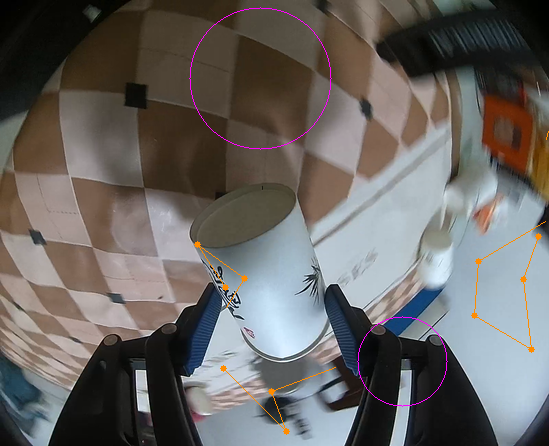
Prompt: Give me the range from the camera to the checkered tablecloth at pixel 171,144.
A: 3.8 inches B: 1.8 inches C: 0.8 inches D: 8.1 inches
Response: A

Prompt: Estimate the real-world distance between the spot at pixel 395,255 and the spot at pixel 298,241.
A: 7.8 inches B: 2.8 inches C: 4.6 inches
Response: A

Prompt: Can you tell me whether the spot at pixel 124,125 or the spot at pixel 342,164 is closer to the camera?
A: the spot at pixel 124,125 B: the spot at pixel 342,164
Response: A

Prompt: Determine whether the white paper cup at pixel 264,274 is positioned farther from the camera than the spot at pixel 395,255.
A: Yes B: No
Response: B

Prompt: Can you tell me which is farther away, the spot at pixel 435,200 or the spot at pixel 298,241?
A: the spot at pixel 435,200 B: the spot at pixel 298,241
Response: A

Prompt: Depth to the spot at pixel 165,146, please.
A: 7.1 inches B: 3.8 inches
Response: B

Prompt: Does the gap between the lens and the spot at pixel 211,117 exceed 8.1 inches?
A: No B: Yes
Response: A

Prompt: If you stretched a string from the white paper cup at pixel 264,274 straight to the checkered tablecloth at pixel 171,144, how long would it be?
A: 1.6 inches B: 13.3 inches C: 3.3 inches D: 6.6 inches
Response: C

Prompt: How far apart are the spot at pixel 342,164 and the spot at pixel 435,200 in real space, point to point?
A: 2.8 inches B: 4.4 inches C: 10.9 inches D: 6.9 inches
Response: D

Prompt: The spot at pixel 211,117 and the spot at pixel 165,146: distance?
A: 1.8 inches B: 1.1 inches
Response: B

